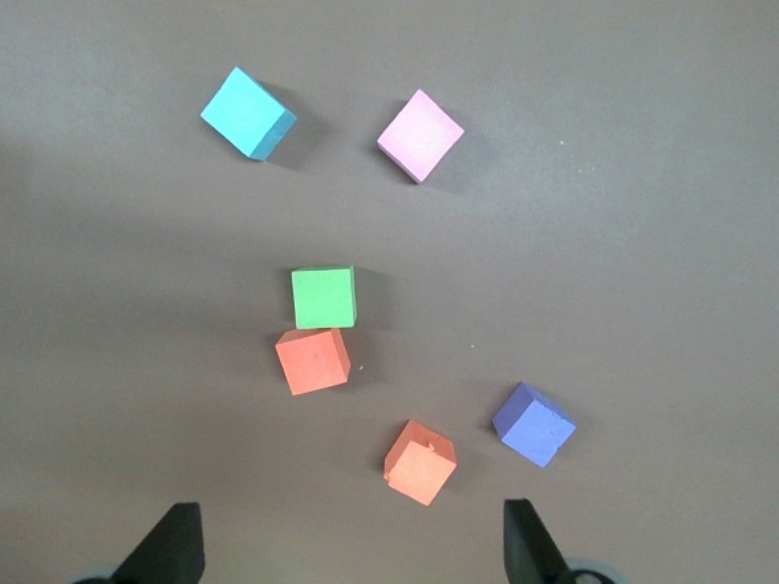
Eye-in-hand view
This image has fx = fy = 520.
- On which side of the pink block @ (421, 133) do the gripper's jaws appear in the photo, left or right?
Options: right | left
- left
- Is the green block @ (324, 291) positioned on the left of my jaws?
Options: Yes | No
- Yes
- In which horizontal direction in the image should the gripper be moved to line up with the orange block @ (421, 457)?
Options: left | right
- right
